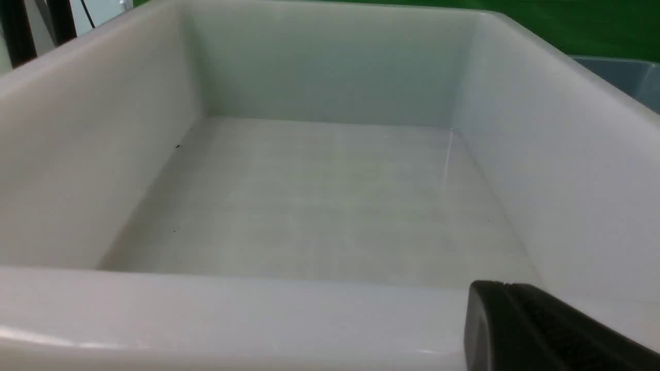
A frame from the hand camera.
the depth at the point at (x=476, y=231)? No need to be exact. 16 inches.
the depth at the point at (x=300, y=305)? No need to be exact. 6 inches.
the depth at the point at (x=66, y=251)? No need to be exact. 12 inches.
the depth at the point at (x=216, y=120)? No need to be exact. 23 inches.
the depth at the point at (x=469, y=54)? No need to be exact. 22 inches.
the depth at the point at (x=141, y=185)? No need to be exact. 17 inches.
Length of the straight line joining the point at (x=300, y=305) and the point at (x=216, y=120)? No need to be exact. 19 inches.
